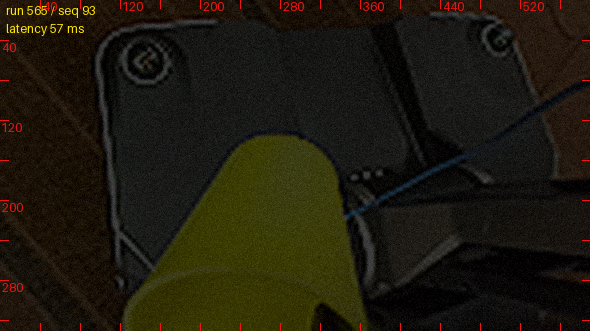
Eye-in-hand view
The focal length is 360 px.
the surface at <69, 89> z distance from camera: 64.7 cm
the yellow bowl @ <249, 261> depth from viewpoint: 9.2 cm
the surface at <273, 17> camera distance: 80.1 cm
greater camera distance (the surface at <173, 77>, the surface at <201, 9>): The surface at <201, 9>
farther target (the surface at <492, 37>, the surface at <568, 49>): The surface at <568, 49>
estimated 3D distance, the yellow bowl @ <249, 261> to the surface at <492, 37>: 63.7 cm
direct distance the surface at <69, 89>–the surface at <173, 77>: 34.2 cm
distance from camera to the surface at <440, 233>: 29.1 cm
